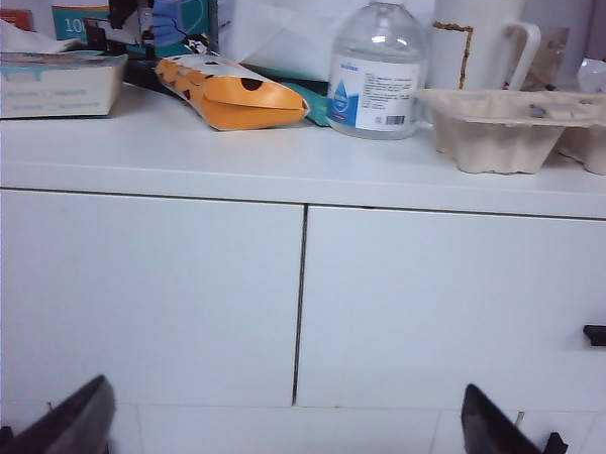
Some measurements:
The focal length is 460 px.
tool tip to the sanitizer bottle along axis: 0.31 metres
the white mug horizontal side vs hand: right
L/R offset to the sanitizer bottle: 0.04 metres right
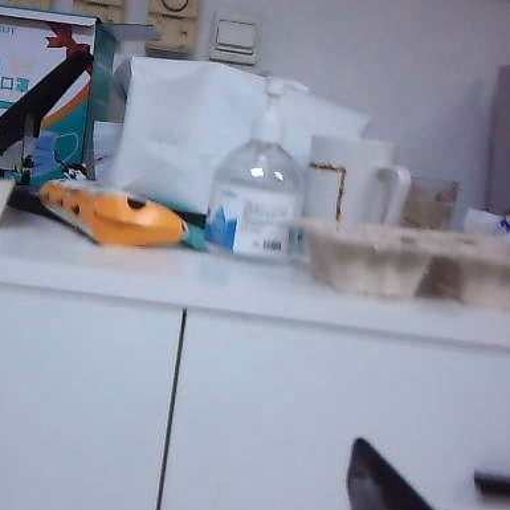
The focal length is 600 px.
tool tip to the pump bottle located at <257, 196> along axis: 0.38 metres
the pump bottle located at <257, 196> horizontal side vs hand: right
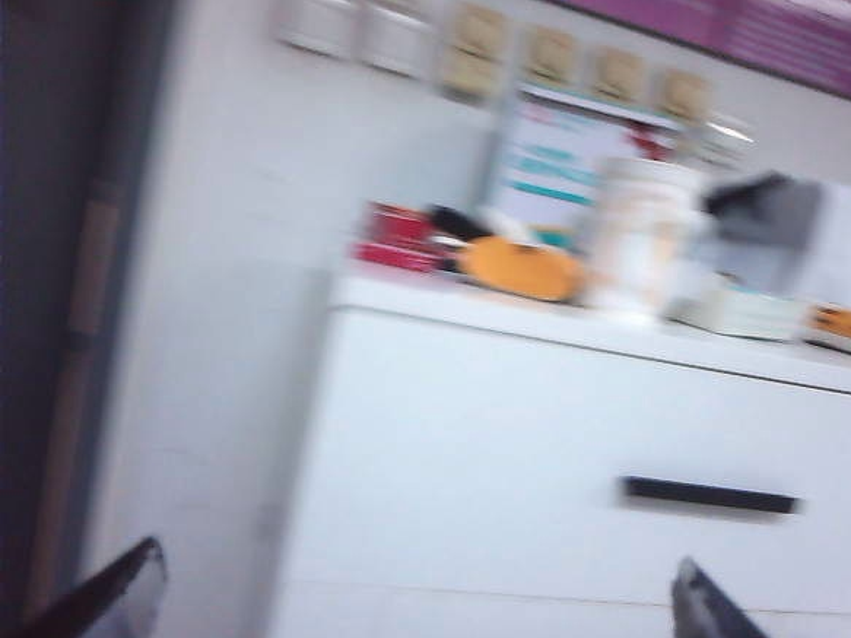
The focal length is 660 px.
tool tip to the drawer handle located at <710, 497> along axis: 0.30 metres
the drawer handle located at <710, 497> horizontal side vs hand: right
